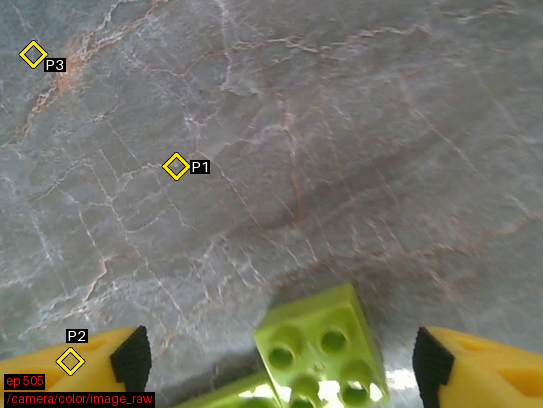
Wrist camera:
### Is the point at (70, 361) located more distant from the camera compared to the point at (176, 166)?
Nope

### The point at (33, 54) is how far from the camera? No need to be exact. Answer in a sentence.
The photo places the point at (33, 54) at a depth of 14 centimetres.

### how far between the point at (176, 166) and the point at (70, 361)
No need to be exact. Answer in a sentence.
The estimated distance from the point at (70, 361) to the point at (176, 166) is 7 centimetres.

